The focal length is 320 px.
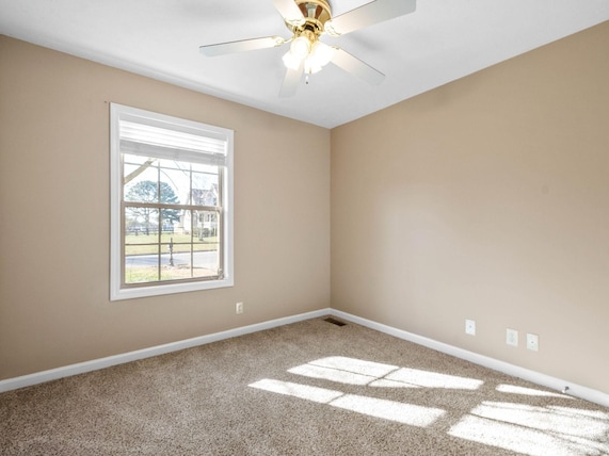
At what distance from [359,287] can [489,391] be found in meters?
1.86

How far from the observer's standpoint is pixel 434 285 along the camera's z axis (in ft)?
10.2

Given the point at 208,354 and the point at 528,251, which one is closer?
the point at 528,251

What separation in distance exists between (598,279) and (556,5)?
5.98 feet

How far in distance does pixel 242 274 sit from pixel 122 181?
1.51 metres

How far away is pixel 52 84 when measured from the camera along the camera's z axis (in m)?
2.58

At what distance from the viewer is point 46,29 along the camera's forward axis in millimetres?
2335

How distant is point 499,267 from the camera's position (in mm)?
2626

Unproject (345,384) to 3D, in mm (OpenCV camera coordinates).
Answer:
(322, 1223, 2463)

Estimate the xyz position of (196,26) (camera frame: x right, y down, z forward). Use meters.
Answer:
(-0.75, -1.42, 2.25)

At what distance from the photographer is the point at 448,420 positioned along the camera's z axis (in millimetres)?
1970

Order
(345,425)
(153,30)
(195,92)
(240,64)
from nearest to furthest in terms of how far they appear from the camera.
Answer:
(345,425)
(153,30)
(240,64)
(195,92)

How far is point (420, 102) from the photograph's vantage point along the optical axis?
3.24 meters

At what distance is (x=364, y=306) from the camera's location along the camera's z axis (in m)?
3.89

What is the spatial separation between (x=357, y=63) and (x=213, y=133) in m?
1.87

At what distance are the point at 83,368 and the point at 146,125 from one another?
2176 millimetres

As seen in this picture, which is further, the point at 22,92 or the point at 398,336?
the point at 398,336

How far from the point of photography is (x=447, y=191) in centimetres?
302

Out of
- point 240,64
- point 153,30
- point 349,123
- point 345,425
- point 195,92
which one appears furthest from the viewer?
point 349,123

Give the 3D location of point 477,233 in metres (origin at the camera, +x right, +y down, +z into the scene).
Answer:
(1.56, 0.05, 2.78)

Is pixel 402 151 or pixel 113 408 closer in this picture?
pixel 113 408

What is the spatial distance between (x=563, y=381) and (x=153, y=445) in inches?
110

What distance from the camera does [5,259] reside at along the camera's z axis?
242 centimetres
